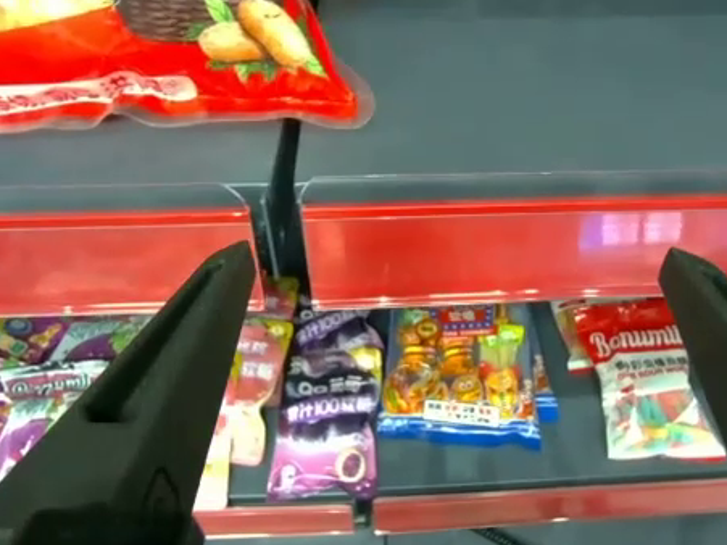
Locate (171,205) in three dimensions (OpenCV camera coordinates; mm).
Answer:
(-67, -23, 196)

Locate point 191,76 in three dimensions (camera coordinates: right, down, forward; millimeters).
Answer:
(-66, -76, 215)

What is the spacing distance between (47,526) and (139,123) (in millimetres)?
183

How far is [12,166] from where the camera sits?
0.209 meters

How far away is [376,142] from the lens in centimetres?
20.3

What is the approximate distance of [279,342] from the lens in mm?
591

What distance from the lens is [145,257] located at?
0.200m

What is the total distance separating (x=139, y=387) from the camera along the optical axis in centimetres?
8.8

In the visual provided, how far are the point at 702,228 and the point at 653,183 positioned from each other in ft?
0.081

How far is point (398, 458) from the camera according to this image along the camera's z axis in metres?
0.514

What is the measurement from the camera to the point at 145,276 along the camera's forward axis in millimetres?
203

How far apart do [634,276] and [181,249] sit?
167 millimetres

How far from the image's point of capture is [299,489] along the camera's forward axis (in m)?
0.511

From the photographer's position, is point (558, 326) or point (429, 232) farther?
point (558, 326)

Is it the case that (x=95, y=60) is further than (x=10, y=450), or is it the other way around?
(x=10, y=450)

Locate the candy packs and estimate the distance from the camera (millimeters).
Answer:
[648,374], 521 millimeters

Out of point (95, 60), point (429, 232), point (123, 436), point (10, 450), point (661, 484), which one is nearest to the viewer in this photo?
point (123, 436)

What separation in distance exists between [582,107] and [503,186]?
0.196 ft
